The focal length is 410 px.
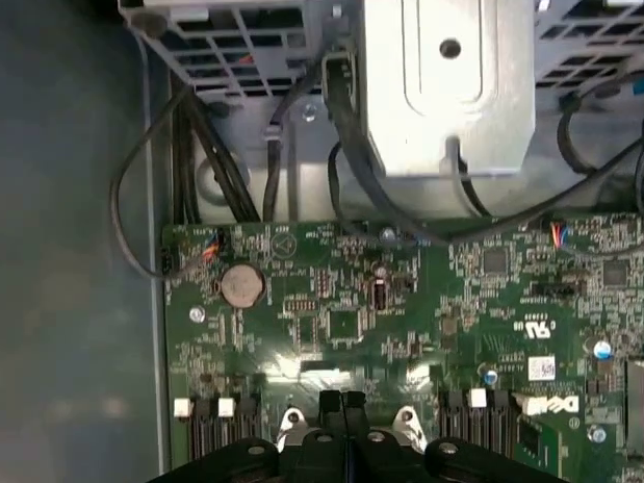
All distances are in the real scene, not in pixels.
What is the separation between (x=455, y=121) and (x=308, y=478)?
0.100 m

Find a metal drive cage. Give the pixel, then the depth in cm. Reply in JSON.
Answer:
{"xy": [447, 87], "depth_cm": 11.8}

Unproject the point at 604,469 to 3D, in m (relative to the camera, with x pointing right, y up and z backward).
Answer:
(0.139, -0.112, -0.199)

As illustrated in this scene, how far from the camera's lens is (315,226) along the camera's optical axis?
0.201 meters

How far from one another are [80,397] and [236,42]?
13.6cm

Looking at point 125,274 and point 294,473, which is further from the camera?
point 125,274

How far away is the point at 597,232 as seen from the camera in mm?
198

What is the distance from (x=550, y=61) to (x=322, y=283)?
5.42 inches

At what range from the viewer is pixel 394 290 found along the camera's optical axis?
199 millimetres

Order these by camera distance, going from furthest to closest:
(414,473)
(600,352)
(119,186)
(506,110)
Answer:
(600,352)
(119,186)
(506,110)
(414,473)

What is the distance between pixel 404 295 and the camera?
0.201m

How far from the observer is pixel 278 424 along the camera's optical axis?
20.2 centimetres

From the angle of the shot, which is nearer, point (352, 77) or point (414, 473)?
point (414, 473)

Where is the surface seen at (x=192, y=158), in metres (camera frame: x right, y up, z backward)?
(-0.068, 0.043, -0.217)

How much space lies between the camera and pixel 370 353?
201 mm

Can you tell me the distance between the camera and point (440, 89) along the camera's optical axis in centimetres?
11.8

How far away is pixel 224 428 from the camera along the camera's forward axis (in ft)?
0.655

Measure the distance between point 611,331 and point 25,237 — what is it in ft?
0.802
